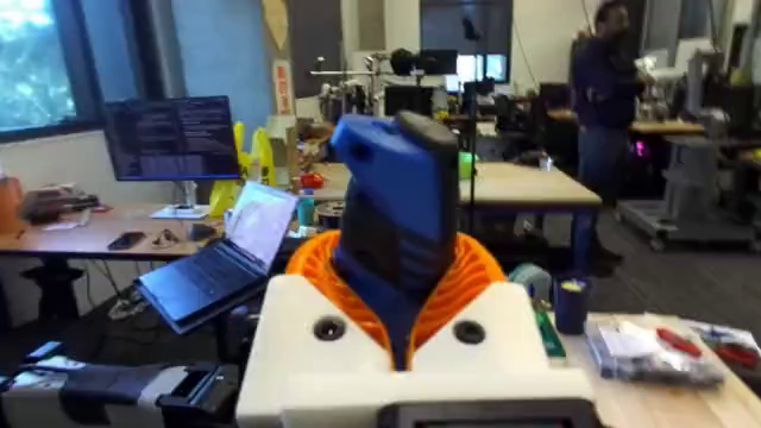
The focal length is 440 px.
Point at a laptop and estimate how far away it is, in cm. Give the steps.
Pixel: (212, 279)
Edges: (164, 317), (297, 199)
Apparent size = sqrt((297 - 164)^2 + (317 - 199)^2) = 178 px
Physical size ≈ 42.1 cm
Depth = focal length * physical size / apparent size = 440 * 42.1 / 178 = 104.1 cm
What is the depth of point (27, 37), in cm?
236.7
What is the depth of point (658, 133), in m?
3.965
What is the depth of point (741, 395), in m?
0.696
